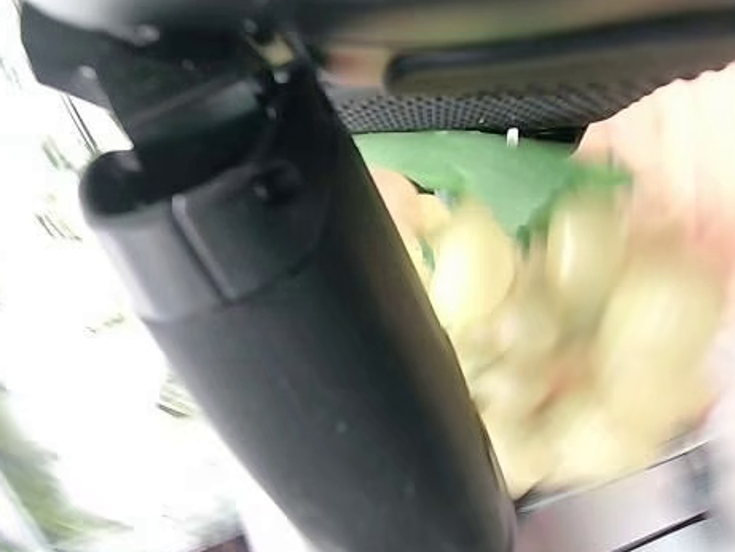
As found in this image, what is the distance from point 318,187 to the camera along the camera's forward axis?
0.058 metres

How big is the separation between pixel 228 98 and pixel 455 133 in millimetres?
89

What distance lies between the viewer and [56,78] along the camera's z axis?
5.9 cm

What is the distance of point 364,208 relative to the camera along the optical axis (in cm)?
6.3

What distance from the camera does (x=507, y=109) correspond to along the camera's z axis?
0.083m

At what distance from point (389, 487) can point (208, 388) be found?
0.109ft

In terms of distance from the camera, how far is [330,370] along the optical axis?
6.7cm

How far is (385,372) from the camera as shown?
71mm

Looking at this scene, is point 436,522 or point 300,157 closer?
point 300,157

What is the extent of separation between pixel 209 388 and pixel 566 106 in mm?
69

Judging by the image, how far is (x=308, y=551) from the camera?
22.0 centimetres

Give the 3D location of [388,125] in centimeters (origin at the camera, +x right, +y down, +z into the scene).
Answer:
(0.4, -2.9, 9.2)

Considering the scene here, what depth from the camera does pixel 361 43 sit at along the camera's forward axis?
0.056 metres

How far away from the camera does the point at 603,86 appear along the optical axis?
6.4cm

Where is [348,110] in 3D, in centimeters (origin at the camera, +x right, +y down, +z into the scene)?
(-0.3, -2.8, 8.3)

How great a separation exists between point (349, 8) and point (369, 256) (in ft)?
0.095

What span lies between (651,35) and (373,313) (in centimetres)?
4.8

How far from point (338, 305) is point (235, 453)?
32 millimetres

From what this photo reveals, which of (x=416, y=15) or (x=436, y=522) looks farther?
(x=436, y=522)

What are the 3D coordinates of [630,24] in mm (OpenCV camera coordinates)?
(29, -28, 51)

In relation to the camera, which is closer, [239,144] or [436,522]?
[239,144]
